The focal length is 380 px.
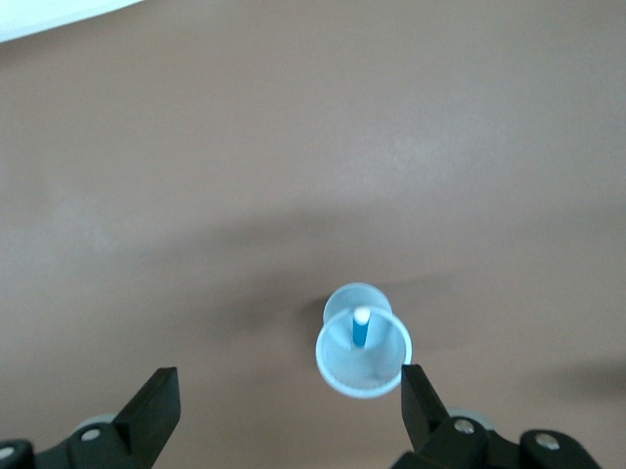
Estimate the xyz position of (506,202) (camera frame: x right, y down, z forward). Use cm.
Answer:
(21.4, -3.7, 42.2)

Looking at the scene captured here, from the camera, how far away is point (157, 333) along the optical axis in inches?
18.64

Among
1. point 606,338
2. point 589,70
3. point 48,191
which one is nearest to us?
point 589,70

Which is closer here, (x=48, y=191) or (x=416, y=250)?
(x=416, y=250)

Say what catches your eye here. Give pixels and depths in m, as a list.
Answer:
- cup (337, 376): 0.384 m

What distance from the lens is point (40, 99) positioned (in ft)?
1.49

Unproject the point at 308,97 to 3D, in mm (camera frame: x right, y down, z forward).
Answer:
(-8, -157, 428)

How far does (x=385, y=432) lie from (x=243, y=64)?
470 mm

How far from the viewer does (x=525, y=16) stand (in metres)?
0.40

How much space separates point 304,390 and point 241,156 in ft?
0.96

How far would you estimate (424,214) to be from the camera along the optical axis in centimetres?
43.0

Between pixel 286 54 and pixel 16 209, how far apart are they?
1.271 ft

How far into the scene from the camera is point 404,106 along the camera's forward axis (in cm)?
42.0

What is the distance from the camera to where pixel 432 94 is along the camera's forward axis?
1.364ft

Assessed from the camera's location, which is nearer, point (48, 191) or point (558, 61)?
point (558, 61)

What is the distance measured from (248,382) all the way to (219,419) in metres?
0.07

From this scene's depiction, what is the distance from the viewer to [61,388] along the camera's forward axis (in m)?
0.49

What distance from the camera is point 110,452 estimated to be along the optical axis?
9.5 cm
